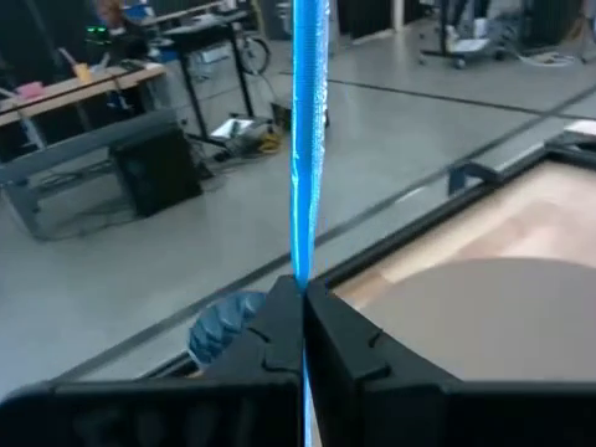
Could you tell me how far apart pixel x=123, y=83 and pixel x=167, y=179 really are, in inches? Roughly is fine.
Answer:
approximately 26 inches
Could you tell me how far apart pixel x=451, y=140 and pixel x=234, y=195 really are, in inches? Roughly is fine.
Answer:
approximately 59 inches
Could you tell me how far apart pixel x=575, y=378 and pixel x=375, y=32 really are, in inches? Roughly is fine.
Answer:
approximately 228 inches
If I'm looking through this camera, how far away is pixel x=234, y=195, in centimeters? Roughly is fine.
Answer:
approximately 265 centimeters
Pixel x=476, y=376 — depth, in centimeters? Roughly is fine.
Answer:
approximately 39 centimeters
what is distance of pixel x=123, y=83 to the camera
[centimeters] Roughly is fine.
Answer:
approximately 247 centimeters
